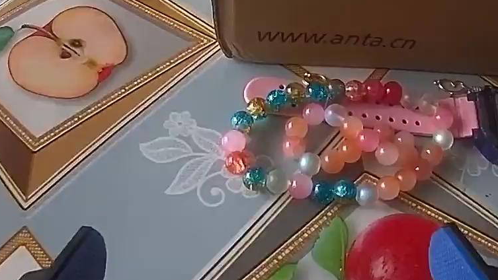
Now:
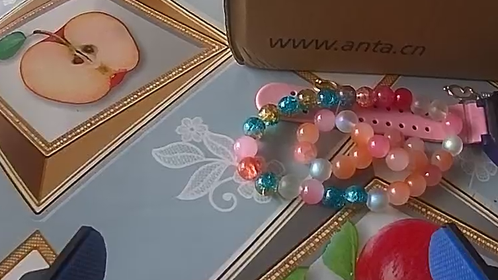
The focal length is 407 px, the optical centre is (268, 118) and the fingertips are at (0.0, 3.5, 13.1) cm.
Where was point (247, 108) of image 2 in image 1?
[235, 102]
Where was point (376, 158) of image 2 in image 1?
[365, 152]
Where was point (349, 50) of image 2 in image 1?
[338, 43]
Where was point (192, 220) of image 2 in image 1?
[180, 216]
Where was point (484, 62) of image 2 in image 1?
[475, 56]
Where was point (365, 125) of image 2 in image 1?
[354, 119]
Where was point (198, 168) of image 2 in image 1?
[185, 163]
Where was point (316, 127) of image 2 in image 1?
[304, 121]
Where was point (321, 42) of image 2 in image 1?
[309, 35]
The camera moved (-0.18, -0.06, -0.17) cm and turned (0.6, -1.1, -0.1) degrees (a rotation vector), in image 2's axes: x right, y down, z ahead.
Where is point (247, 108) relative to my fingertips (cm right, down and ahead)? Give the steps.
In image 1: (235, 102)
Lens distortion: small
Corrected for the turn = (235, 102) rotated by (-0.6, 1.1, 0.1) degrees = (243, 106)
Disparity in x = 243 - 247 = -4 px, too small to triangulate
Estimated depth ~ 19.1 cm
Right of the camera = (x - centre x) * depth / focal length = (247 - 268) * 19.1 / 407 = -1.0 cm
Down from the camera = (y - centre y) * depth / focal length = (108 - 118) * 19.1 / 407 = -0.5 cm
From the fingertips = (right, down, depth) - fingertips = (-1.0, -0.5, 19.1) - (0.0, 3.5, 13.1) = (-1.0, -4.0, 6.0) cm
Between the fingers? no
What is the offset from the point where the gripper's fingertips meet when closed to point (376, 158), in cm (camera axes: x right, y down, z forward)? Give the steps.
In image 1: (365, 152)
Lens distortion: small
Corrected for the turn = (365, 152) rotated by (-0.6, 1.1, 0.1) degrees = (373, 157)
Disparity in x = 373 - 376 = -3 px, too small to triangulate
Estimated depth ~ 17.4 cm
Right of the camera = (x - centre x) * depth / focal length = (376 - 268) * 17.4 / 407 = 4.6 cm
Down from the camera = (y - centre y) * depth / focal length = (158 - 118) * 17.4 / 407 = 1.7 cm
From the fingertips = (right, down, depth) - fingertips = (4.6, 1.7, 17.4) - (0.0, 3.5, 13.1) = (4.6, -1.8, 4.3) cm
Between the fingers? no
